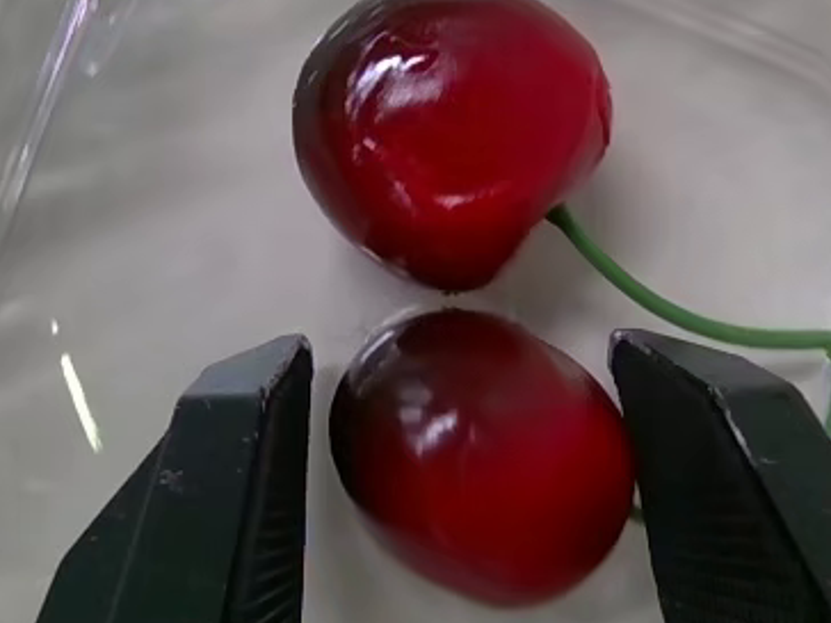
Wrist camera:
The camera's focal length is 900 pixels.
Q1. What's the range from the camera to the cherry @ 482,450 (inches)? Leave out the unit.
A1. 3.2

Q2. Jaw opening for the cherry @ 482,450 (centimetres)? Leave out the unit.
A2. 3.1

